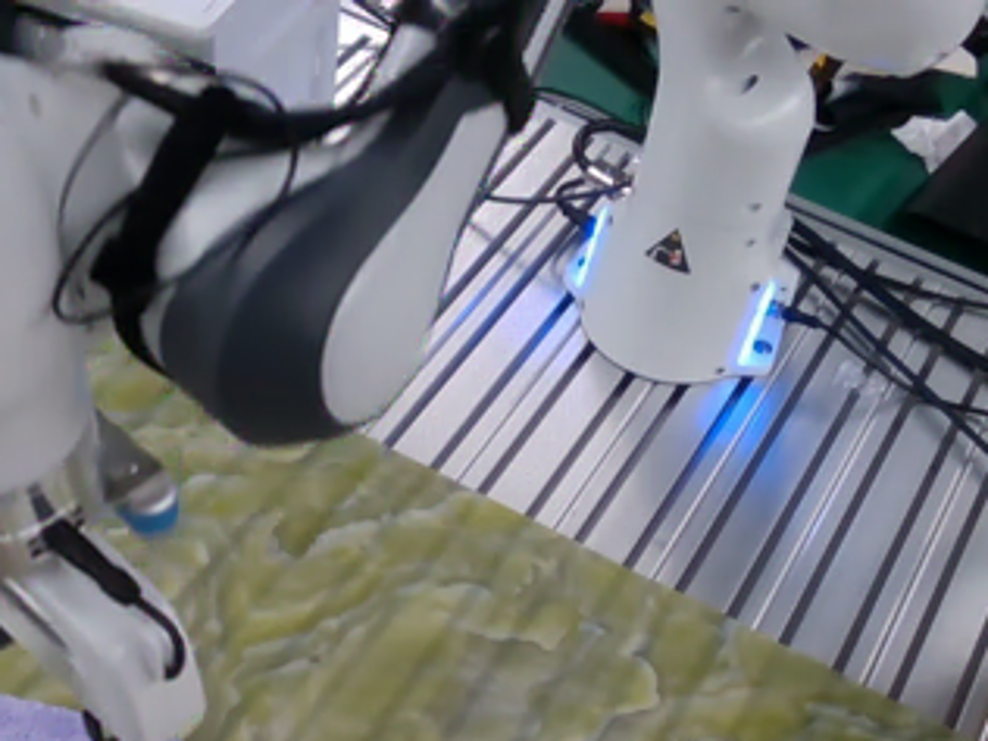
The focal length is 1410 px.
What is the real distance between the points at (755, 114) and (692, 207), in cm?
8.3
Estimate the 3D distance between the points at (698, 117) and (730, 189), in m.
0.058
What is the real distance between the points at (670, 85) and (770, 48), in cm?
7.2
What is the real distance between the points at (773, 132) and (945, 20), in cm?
14.7
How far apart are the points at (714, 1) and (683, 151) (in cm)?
10.6
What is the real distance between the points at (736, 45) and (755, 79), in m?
0.026
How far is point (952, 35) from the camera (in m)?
0.848
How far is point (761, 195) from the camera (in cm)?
100.0
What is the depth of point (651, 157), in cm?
101.9
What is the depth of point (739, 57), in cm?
94.9
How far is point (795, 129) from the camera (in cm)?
96.7
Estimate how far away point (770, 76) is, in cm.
95.6
